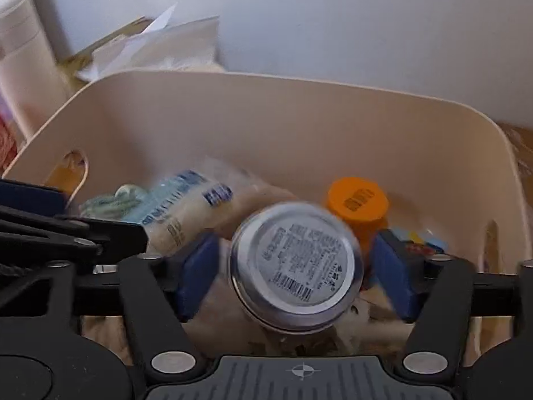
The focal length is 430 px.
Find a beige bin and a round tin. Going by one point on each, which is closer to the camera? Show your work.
Beige bin: at (443, 162), depth ≈ 25.6 cm
Round tin: at (293, 255), depth ≈ 12.8 cm
Comparison: 12.8 < 25.6
Closer: round tin
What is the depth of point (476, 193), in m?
0.253
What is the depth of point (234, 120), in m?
0.280
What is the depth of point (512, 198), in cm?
21.5
